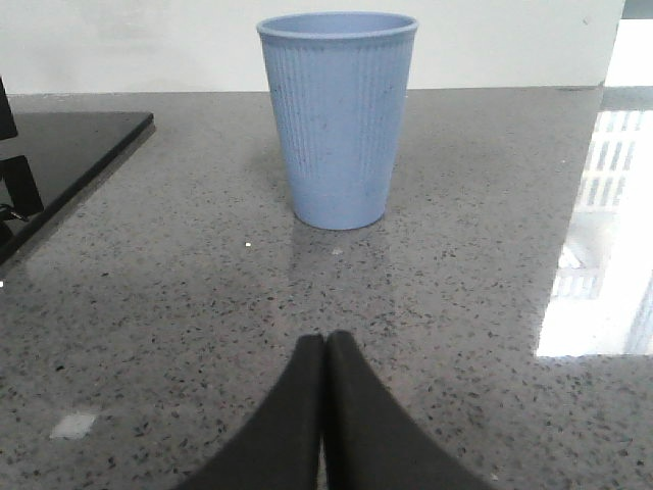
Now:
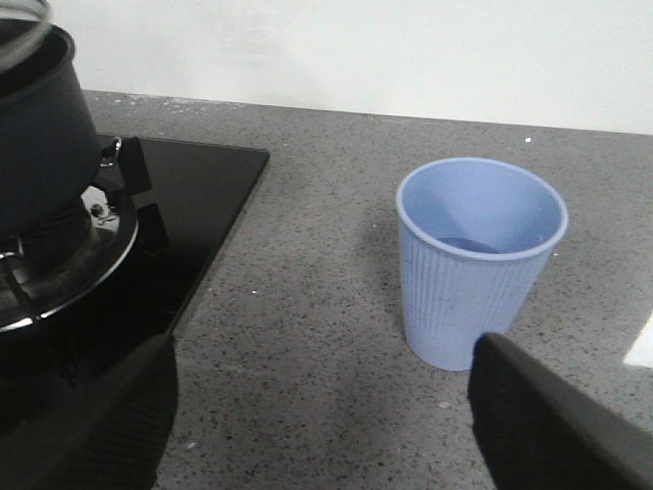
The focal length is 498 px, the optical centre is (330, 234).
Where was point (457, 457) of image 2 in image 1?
[352, 283]
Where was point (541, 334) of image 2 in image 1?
[429, 200]
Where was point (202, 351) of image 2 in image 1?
[66, 246]
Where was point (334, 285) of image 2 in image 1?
[220, 190]
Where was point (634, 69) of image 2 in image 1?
[485, 24]
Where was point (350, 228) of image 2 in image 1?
[238, 156]
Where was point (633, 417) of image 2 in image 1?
[523, 238]
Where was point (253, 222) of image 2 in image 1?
[134, 159]
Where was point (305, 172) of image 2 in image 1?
[192, 127]
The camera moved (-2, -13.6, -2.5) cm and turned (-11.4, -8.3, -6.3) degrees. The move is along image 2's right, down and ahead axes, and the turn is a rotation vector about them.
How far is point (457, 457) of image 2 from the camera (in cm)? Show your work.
Match in image 1: (352, 283)
Lens distortion: small
With the camera's turn undone = (352, 283) rotated by (11.4, 8.3, 6.3) degrees = (425, 190)
Disparity in y = 190 − 457 = -267 px
Pixels from centre = 190 − 234 = -44 px
Depth = (focal length × move down − pixels from centre × move ahead) ÷ disparity = (498 × (-13.6) − (-44) × (-2.5)) ÷ (-267) = (-6772.8 − 110) ÷ (-267) = -6882.8 ÷ (-267) = 25.8 cm
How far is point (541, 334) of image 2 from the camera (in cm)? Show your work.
Match in image 1: (429, 200)
Lens distortion: small
With the camera's turn undone = (429, 200) rotated by (11.4, 8.3, 6.3) degrees = (521, 110)
Disparity in y = 110 − 334 = -224 px
Pixels from centre = 110 − 234 = -124 px
Depth = (focal length × move down − pixels from centre × move ahead) ÷ disparity = (498 × (-13.6) − (-124) × (-2.5)) ÷ (-224) = (-6772.8 − 310) ÷ (-224) = -7082.8 ÷ (-224) = 31.6 cm
